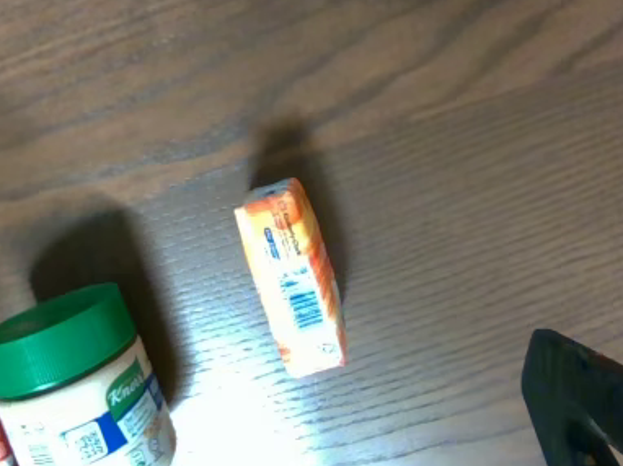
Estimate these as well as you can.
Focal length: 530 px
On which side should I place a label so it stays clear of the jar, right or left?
right
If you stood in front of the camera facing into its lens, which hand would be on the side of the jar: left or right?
right
